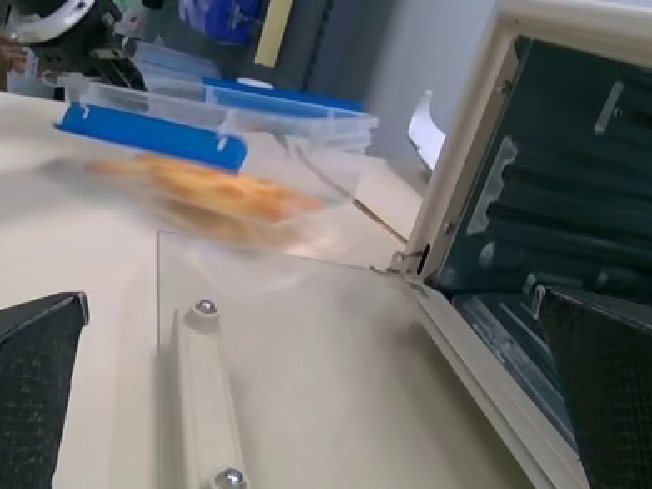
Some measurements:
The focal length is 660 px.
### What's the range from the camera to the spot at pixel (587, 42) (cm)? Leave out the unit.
28

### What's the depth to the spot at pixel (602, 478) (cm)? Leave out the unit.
9

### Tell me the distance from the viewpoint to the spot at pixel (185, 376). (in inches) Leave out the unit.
10

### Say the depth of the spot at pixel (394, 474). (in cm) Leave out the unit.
25

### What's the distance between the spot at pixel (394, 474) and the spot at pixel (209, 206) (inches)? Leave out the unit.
10

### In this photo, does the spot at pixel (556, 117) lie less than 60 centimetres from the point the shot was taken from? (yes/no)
Yes

